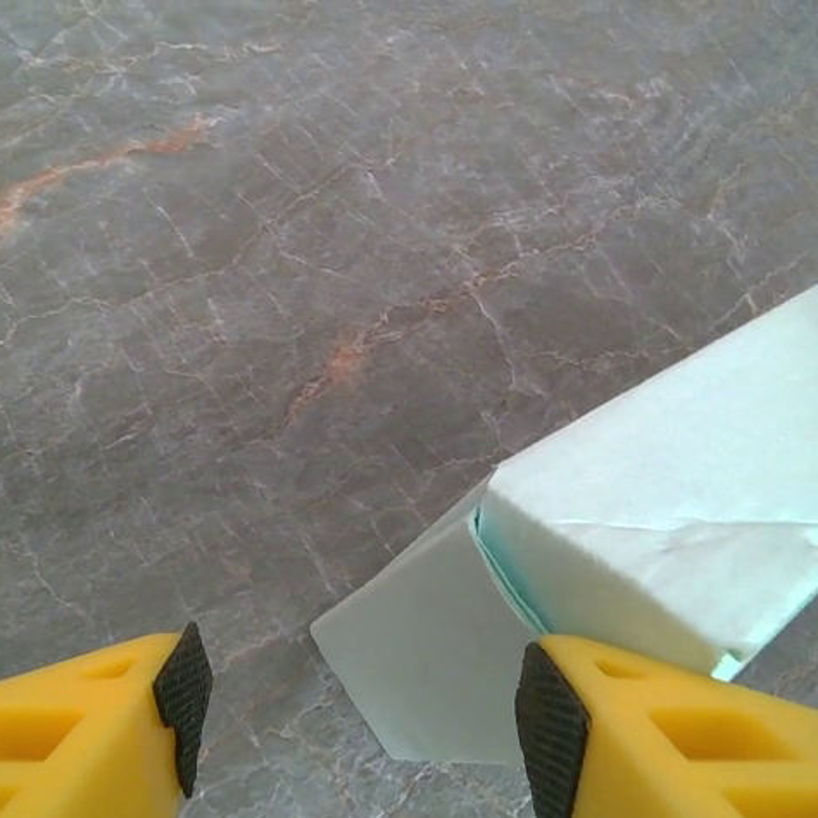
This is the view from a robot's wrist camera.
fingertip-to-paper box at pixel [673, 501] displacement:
Right 4.3 centimetres, then up 2.0 centimetres, then forward 1.2 centimetres
